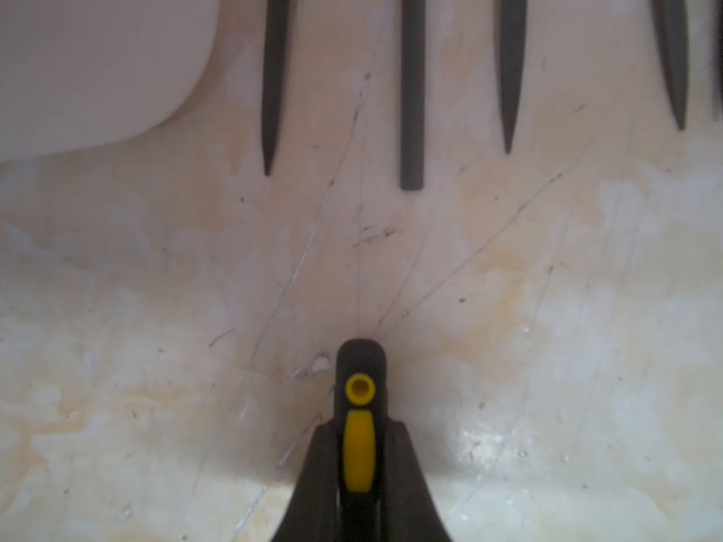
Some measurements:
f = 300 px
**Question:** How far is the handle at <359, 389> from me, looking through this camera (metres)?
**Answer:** 0.087 m

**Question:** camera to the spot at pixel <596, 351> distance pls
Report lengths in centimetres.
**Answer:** 9.9 cm

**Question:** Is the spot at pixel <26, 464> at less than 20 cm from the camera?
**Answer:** yep

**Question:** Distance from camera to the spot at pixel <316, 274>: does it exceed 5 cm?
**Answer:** yep

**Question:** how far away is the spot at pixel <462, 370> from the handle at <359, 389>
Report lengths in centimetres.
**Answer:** 3.7 cm

